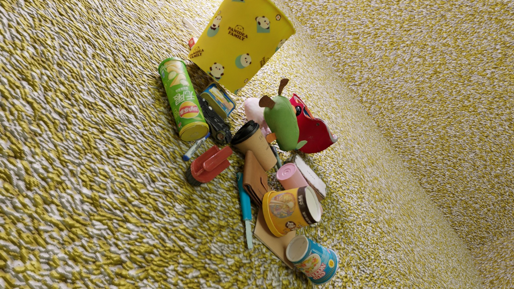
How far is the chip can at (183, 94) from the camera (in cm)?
90.3
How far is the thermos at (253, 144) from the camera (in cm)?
104.5
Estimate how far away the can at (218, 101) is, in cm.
103.8
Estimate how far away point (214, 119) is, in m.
0.958
